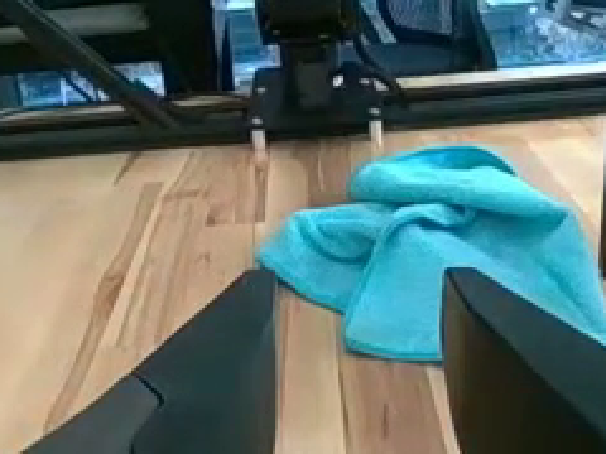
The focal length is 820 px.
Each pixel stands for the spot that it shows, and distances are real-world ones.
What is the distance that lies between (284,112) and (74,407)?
41.3 centimetres

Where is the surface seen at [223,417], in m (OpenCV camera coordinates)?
(-0.006, 0.015, 0.067)

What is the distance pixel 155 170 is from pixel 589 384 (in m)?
0.675

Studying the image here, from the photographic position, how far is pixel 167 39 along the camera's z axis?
3.562 ft

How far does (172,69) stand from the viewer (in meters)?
1.100

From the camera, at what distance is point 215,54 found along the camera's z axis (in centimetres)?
108.7

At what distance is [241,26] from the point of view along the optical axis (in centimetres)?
109.1

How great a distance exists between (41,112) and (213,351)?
82.8cm

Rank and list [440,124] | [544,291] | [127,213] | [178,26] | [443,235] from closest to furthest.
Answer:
[544,291], [443,235], [127,213], [440,124], [178,26]

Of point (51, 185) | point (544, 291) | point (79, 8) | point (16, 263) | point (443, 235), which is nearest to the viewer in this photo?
point (544, 291)

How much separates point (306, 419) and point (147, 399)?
1.104ft

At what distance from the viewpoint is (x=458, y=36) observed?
2900mm

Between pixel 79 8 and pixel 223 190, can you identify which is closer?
pixel 223 190

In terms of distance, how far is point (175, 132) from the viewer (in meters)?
0.783

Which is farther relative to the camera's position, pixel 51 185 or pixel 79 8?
pixel 79 8

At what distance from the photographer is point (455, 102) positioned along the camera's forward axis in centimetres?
81.4

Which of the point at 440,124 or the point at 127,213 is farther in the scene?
the point at 440,124

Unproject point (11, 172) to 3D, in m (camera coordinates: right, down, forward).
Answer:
(-0.271, -0.051, 0.751)

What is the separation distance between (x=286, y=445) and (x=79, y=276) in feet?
0.761

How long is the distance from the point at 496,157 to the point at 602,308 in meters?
0.204

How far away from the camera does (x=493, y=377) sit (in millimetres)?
87

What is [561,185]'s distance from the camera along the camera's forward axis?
626mm

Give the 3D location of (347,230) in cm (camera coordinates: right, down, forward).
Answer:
(2.8, 0.1, 52.3)
